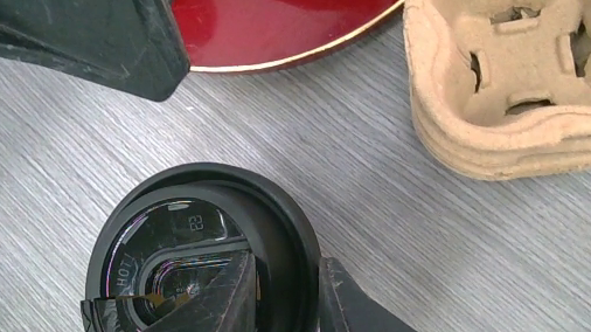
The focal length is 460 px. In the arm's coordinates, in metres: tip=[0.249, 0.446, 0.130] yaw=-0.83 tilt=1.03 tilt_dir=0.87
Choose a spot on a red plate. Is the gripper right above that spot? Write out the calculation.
Red plate: at (265, 1)
Spot straight below the gripper: (286, 269)
Error right in the picture ≈ -0.039 m
Error up in the picture ≈ 0.167 m
Picture right, in the arm's axes = (cos(yaw), sin(yaw)) = (cos(-0.83), sin(-0.83)) = (0.675, -0.738)
Picture up, in the arm's axes = (-sin(yaw), cos(yaw)) = (0.738, 0.675)
Move = error right · picture right + error up · picture up = -0.039 · (0.675, -0.738) + 0.167 · (0.738, 0.675) = (0.097, 0.142) m
New position = tip + move = (0.249, 0.446) + (0.097, 0.142) = (0.346, 0.588) m
Length of the move = √(0.097² + 0.142²) = 0.172 m
Lined up (within 0.02 m)? 0.172 ≥ 0.02, so no
